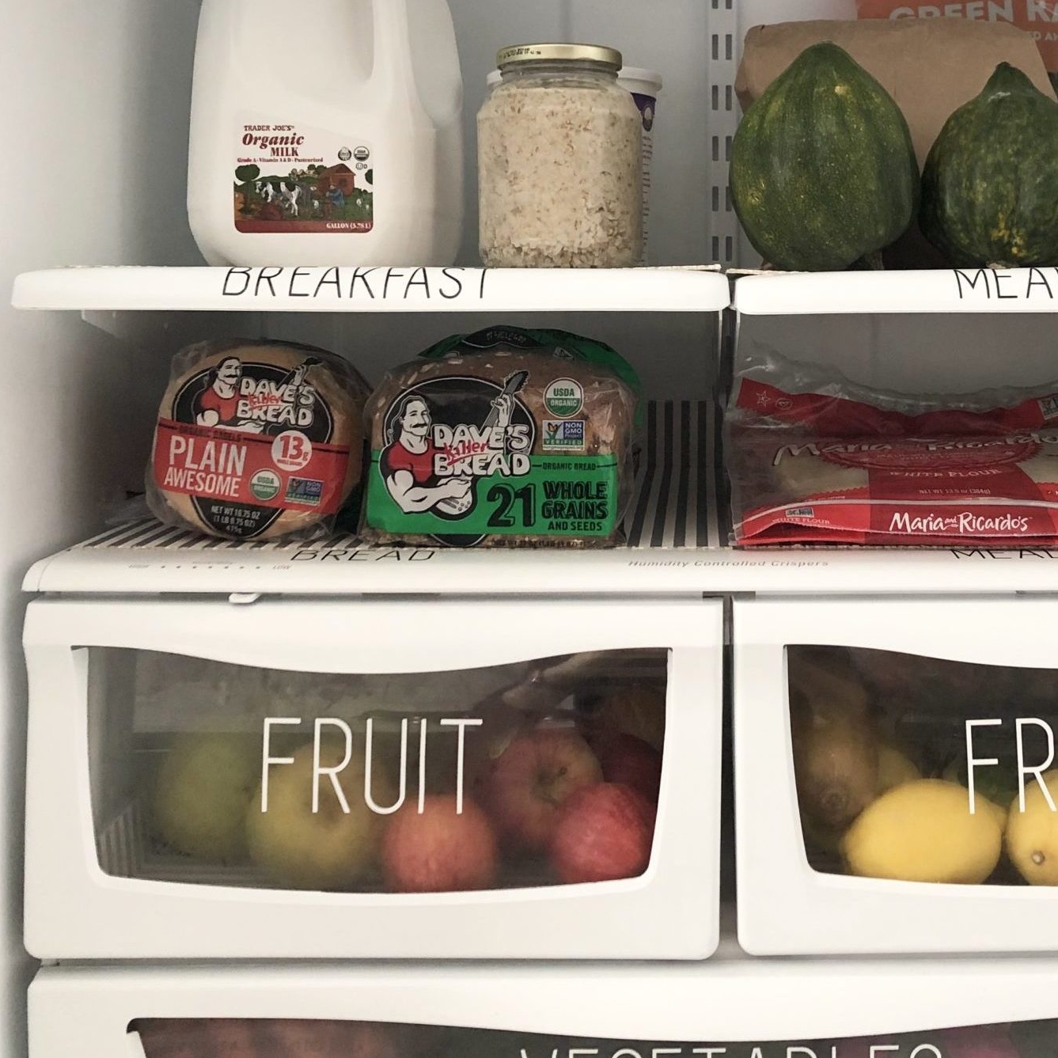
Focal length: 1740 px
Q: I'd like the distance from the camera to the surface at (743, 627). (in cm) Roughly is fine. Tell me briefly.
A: It's 102 centimetres away.
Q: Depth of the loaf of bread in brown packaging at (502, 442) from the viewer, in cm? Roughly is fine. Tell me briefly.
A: 107 centimetres.
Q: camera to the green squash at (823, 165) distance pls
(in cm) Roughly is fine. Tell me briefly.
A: Close to 103 centimetres.
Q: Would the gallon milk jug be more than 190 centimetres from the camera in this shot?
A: no
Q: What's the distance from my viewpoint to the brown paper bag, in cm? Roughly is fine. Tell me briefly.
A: 118 centimetres, roughly.
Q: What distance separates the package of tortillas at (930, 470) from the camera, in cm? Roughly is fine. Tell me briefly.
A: Around 111 centimetres.
